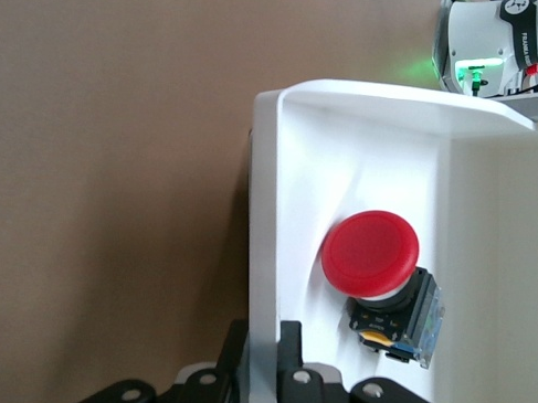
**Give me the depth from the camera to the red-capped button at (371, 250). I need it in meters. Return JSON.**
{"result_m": 0.201}

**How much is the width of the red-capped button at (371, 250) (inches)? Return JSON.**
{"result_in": 1.8}

